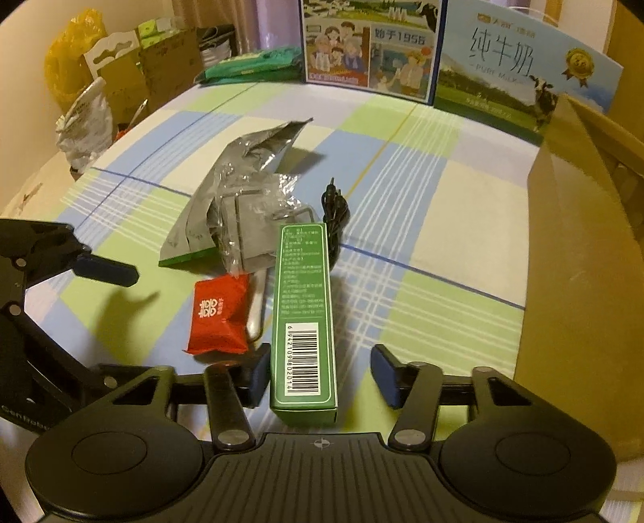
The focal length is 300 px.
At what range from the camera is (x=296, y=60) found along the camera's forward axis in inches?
16.56

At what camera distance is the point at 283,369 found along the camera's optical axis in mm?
134

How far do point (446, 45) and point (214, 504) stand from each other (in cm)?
49.2

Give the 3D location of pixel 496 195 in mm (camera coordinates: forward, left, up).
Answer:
(280, -191, 90)

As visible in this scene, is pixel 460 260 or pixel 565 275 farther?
pixel 460 260

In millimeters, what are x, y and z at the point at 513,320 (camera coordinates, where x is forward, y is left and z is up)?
(201, -151, -33)

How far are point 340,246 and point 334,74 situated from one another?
1.166 ft

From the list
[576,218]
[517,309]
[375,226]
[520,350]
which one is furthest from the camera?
[375,226]

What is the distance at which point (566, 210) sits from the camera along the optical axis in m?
0.163

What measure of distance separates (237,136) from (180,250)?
21.0 cm

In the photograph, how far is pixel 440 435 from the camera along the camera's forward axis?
0.153 m

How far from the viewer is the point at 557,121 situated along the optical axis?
0.657 feet

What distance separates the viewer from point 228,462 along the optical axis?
48 mm

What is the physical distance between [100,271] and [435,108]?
1.568 feet

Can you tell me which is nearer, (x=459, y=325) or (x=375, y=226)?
(x=459, y=325)

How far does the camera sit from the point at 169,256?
234 mm

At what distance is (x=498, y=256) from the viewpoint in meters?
0.235
